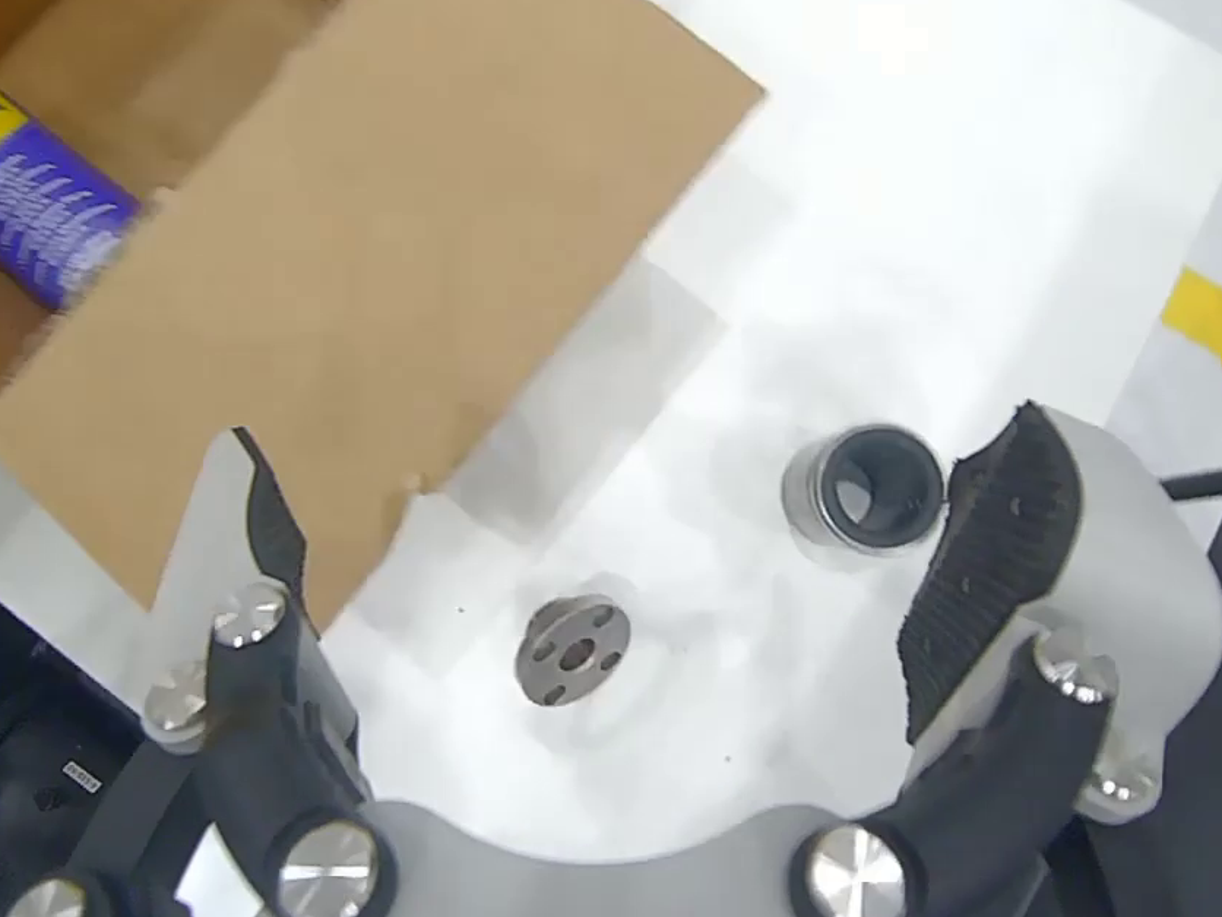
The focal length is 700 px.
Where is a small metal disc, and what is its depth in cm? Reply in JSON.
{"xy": [578, 651], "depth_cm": 29.6}
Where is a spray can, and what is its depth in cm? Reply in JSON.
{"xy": [10, 187], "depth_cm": 30.9}
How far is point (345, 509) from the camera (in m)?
0.189
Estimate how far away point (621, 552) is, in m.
0.344
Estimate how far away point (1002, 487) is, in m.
0.091
